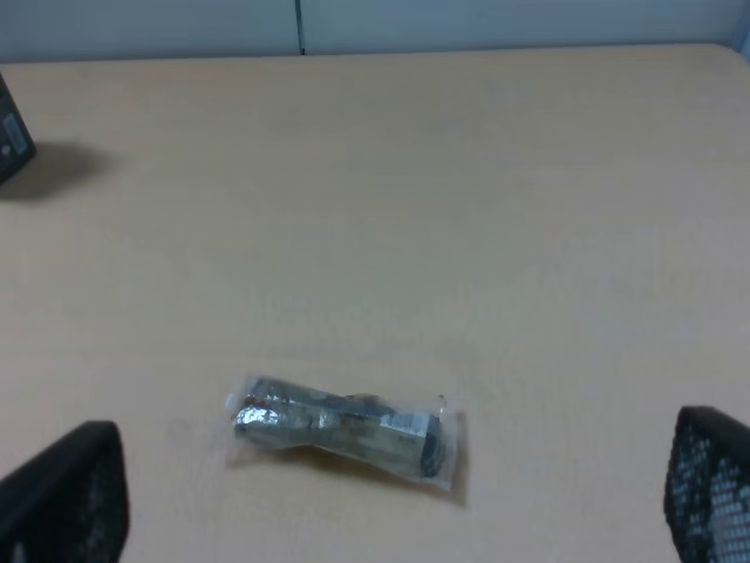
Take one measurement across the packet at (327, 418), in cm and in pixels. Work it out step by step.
Physical size ≈ 13.9 cm
Edge pixels: (228, 397), (457, 447)
Apparent size = √((457 - 228)² + (447 - 397)²) = 234 px
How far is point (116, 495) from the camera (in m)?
0.102
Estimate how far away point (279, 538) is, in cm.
37.4
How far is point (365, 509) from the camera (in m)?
0.384
